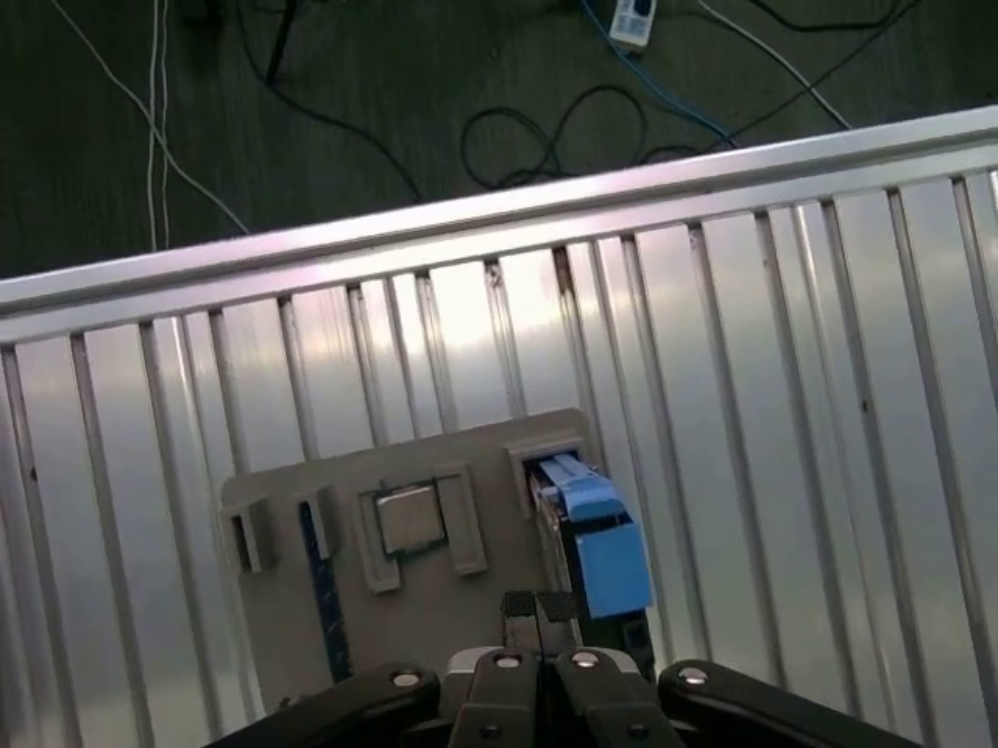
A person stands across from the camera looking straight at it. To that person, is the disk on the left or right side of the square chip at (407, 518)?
Left

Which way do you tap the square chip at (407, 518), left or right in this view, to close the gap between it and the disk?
Right

